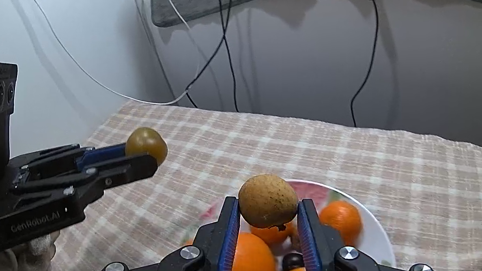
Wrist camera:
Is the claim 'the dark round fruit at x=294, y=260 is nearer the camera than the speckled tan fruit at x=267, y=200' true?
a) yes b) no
b
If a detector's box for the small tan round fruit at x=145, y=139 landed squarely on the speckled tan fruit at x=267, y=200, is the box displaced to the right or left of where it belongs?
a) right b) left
a
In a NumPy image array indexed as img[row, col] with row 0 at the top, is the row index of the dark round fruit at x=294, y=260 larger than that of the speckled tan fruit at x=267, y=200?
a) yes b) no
a
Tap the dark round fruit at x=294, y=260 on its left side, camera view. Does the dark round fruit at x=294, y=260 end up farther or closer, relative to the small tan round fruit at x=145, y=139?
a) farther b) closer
a
